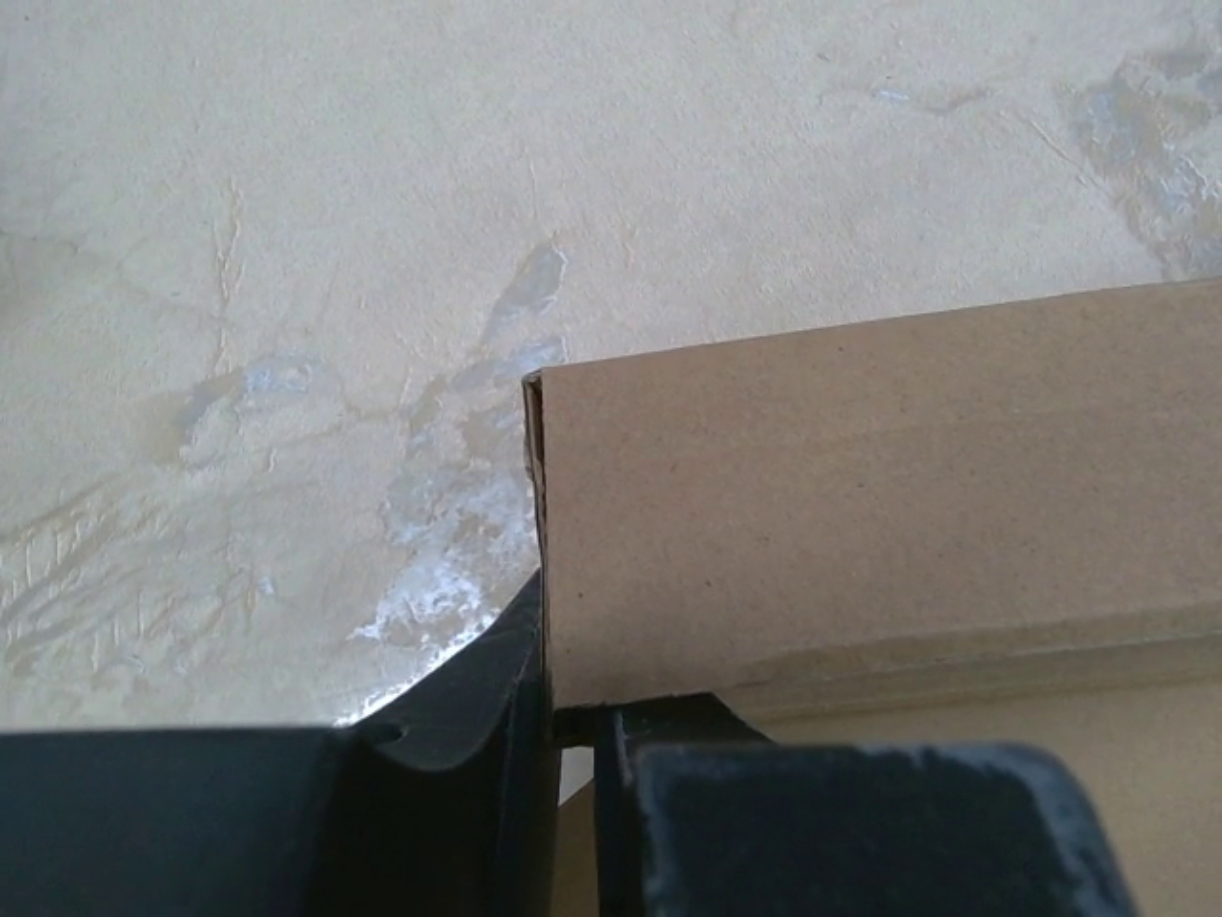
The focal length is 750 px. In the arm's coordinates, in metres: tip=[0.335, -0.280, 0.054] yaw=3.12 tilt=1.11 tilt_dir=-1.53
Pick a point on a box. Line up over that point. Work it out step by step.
Box: at (948, 505)
Spot straight below the gripper: (607, 604)
Error right in the image ≈ 0.053 m
Error up in the image ≈ 0.003 m
Image right, in the arm's axes = (cos(yaw), sin(yaw)) = (cos(3.12), sin(3.12)) = (-1.000, 0.022)
Image up, in the arm's axes = (-sin(yaw), cos(yaw)) = (-0.022, -1.000)
Move = error right * image right + error up * image up = 0.053 * (-1.000, 0.022) + 0.003 * (-0.022, -1.000) = (-0.053, -0.002) m
Goal = tip + move = (0.335, -0.280) + (-0.053, -0.002) = (0.282, -0.282) m
Length of the move = sqrt((-0.053)^2 + (-0.002)^2) = 0.053 m
Lined up before moving (within 0.02 m)? 0.053 >= 0.02, so no
